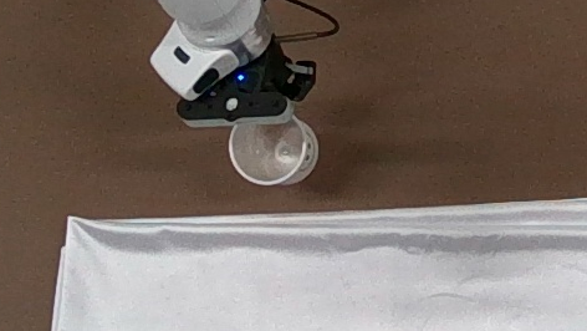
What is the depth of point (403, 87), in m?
1.156
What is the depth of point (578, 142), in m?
1.131
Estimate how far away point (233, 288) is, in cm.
106.5
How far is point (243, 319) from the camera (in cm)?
105.0
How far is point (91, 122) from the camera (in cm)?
115.9
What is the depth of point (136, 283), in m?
1.072
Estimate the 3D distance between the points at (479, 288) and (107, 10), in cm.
67.6
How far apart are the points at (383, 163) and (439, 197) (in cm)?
9.0
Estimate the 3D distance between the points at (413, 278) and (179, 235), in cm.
31.2
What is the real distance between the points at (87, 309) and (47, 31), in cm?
42.8
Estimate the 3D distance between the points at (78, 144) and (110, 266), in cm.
18.7
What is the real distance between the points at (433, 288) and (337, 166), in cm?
21.2
